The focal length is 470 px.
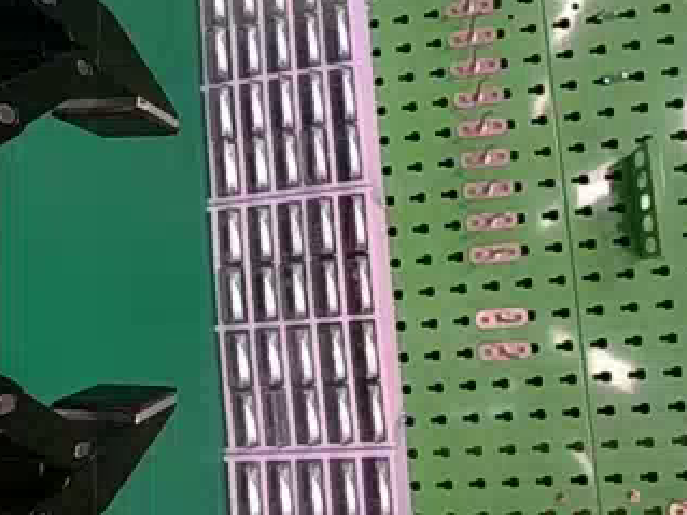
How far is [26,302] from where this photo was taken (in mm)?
370

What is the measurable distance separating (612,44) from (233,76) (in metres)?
0.569

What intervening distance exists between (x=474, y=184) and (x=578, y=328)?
0.879 ft

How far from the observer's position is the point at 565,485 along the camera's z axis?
65.3 centimetres

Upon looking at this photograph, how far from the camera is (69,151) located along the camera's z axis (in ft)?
1.399

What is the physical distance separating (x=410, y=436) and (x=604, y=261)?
1.296ft

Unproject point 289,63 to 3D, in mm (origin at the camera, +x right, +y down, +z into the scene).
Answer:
(-71, -259, 631)

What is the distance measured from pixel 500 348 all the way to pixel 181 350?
1.466 feet

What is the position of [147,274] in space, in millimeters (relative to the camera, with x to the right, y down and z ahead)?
(-208, 19, 514)

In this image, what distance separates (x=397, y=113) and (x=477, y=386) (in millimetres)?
450

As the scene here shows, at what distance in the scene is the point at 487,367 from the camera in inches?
27.21

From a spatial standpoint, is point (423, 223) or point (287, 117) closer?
point (287, 117)

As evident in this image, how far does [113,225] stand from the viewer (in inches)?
18.55

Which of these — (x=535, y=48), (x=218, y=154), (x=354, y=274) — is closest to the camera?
(x=354, y=274)

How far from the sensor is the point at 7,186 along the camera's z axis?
0.364m

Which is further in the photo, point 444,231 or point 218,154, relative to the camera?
point 444,231

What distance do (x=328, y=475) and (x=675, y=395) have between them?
1.653 ft

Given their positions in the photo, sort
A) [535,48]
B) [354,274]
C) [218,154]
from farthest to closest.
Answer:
[535,48], [218,154], [354,274]

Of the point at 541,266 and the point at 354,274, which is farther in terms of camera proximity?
the point at 541,266

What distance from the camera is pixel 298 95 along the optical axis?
0.623 metres

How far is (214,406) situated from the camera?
617mm

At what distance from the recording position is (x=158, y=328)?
52.4 cm

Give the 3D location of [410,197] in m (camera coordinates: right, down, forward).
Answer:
(0.107, -0.095, 0.734)
